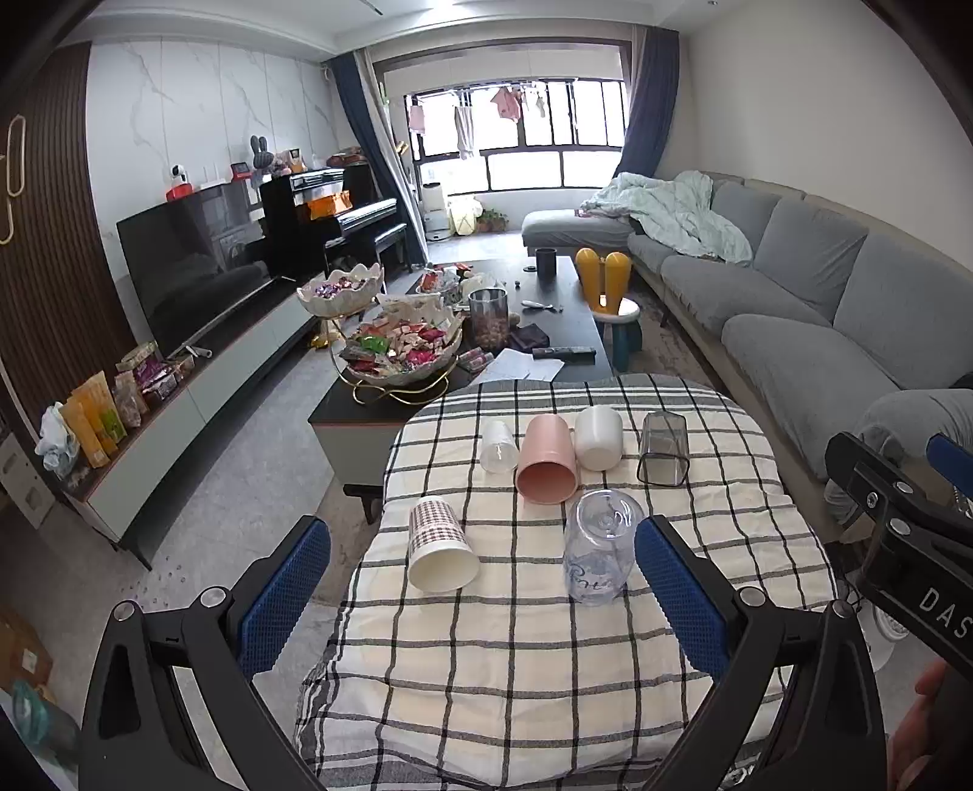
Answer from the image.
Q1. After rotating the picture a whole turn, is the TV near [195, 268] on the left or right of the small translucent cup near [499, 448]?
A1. Left

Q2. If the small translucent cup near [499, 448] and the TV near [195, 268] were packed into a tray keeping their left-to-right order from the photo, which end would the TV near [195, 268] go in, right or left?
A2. Left

